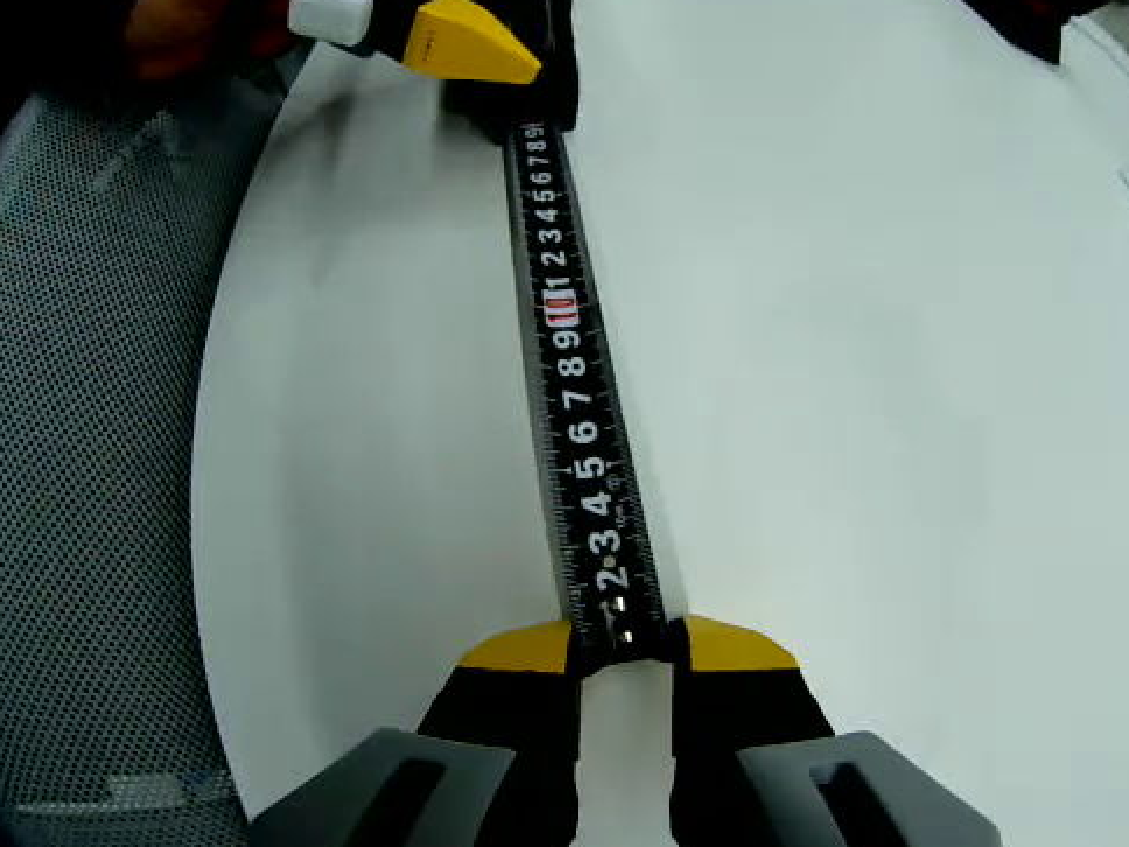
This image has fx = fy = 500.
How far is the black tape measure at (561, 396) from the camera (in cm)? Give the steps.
Real size ≈ 2.1 cm
Opposite edges: (532, 403), (614, 385)
Size in the image = √((614 - 532)² + (403 - 385)²) = 84 px
Distance from the camera = focal length × real size / size in the image = 500 × 2.1 / 84 = 12.5 cm
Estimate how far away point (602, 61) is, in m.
0.207
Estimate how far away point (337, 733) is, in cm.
11.0
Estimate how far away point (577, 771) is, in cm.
10.7
